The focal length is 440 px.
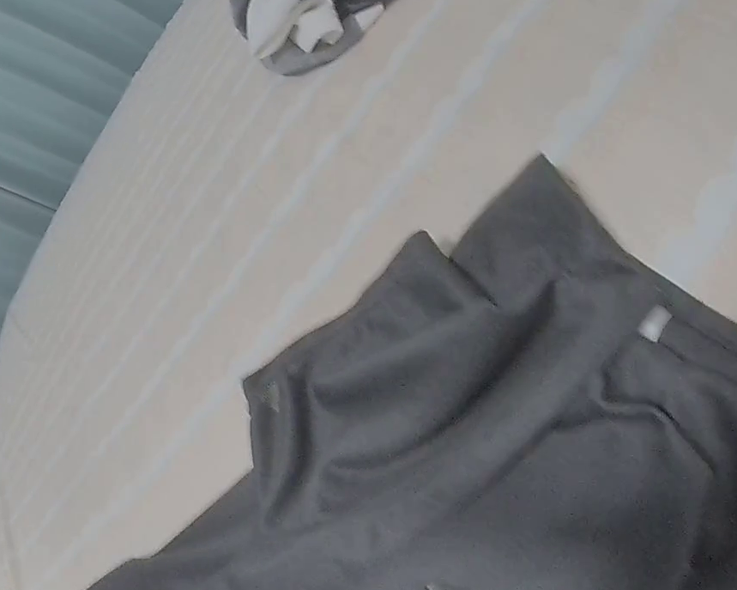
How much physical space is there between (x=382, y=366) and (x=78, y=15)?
1.57 metres

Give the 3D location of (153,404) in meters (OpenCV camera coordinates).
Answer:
(-0.185, 0.094, 0.349)

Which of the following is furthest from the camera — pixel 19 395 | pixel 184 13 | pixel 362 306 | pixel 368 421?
pixel 184 13

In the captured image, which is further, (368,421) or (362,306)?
(362,306)

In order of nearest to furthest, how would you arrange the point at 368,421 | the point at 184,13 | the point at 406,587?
the point at 406,587 < the point at 368,421 < the point at 184,13

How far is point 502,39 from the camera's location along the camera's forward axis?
0.874 ft

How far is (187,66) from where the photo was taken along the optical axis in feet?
2.33

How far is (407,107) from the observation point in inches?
11.62

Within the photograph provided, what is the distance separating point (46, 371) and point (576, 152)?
0.80m

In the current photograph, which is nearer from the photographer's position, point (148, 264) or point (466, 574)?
point (466, 574)

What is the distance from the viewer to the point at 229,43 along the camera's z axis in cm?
59.2

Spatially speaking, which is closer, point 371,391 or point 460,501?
point 460,501

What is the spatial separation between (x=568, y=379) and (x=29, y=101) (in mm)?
1686

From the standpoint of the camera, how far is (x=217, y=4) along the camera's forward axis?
2.462ft

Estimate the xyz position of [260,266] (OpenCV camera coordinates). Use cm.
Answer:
(-7.8, -2.2, 32.7)

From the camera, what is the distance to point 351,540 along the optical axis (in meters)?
0.18

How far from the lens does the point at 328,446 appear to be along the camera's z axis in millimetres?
218

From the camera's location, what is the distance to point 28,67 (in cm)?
110.9

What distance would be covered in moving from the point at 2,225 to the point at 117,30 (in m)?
0.85

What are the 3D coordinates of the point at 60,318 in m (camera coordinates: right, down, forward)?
(-0.549, 0.026, 0.675)

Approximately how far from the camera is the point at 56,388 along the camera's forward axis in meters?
0.55

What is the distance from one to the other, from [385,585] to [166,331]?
12.28 inches

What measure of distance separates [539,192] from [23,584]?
0.70 meters
